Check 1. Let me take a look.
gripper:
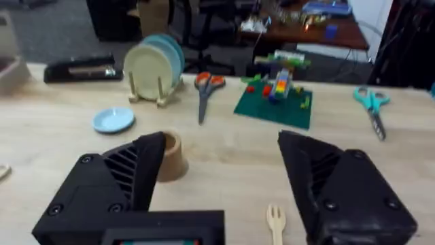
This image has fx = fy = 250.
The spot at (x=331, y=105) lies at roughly 581 millimeters from the camera.
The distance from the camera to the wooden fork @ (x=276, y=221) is 337 millimeters.
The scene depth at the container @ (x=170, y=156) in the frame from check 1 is 361 millimeters.
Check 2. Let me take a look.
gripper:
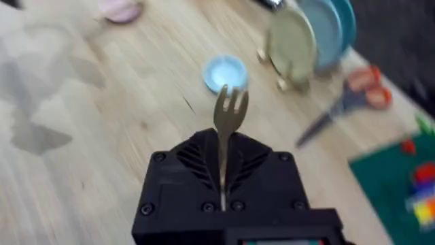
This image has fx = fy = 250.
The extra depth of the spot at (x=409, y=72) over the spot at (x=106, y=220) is 1063 millimeters.
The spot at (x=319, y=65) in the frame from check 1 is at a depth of 2714 millimeters.
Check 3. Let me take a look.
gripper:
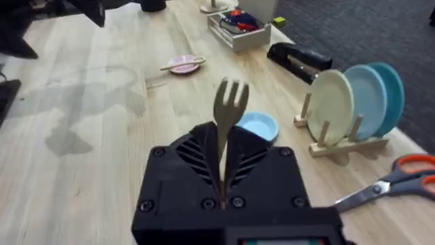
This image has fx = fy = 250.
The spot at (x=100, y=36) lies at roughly 783 millimeters from the camera.
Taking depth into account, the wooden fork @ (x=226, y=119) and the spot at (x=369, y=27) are 3144 millimeters apart.
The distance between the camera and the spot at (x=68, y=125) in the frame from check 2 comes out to 430 millimeters.
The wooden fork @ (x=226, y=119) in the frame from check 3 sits 201 millimeters from the camera.
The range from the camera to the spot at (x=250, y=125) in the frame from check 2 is 421 millimeters.
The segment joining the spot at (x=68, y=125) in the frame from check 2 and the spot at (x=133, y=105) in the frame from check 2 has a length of 115 millimeters.
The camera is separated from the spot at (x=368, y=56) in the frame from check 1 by 2667 millimeters.
